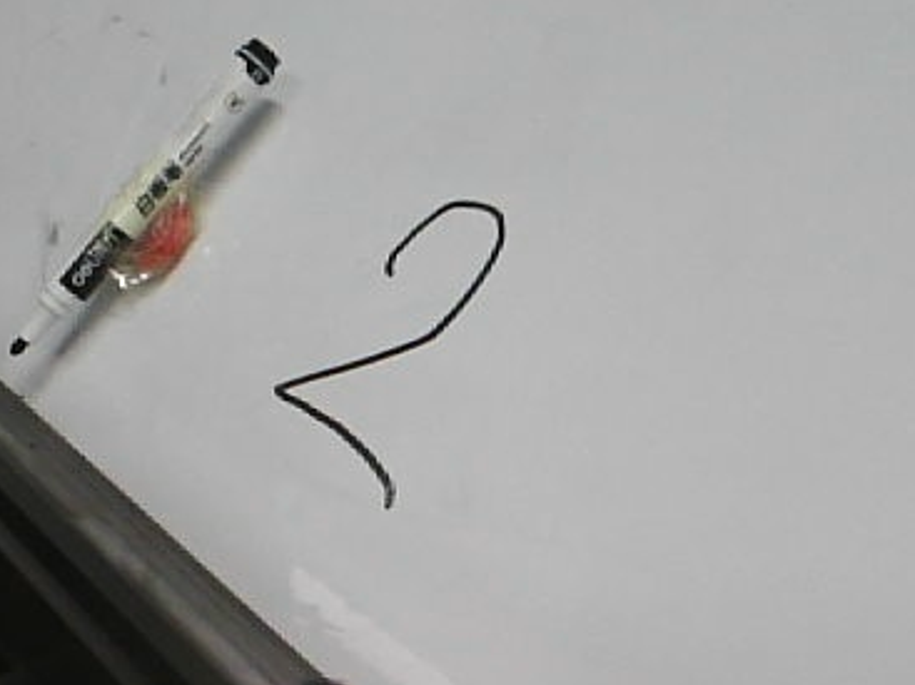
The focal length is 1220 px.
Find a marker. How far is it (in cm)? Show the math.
Position in the image: (215, 118)
Opposite edges: (15, 352), (268, 51)
Apparent size = sqrt((268 - 15)^2 + (352 - 51)^2) = 393 px
Actual size: about 13.5 cm
Distance = focal length * actual size / apparent size = 1220 * 13.5 / 393 = 41.9 cm
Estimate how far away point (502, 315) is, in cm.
34.7
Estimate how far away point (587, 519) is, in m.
0.310
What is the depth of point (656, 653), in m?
0.288
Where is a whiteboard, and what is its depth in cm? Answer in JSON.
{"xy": [714, 596], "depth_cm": 28.6}
